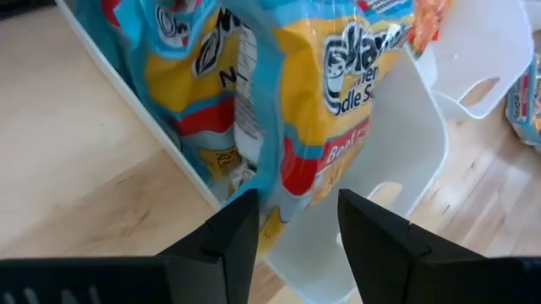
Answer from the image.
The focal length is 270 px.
Out of the spot at (110, 67) and the spot at (456, 187), the one further from the camera is the spot at (456, 187).
In this image, the depth of the spot at (160, 133) is roughly 16.4 cm.
The spot at (123, 124) lies at roughly 16.1 cm from the camera.
In this image, the depth of the spot at (64, 181) is roughly 14.6 cm.
The camera sees the spot at (95, 232) at a depth of 15.1 cm.
From the viewpoint of this photo, the spot at (118, 62) is 15.3 cm away.
The distance separating the spot at (64, 181) and the spot at (123, 124) is roughly 4.3 cm.
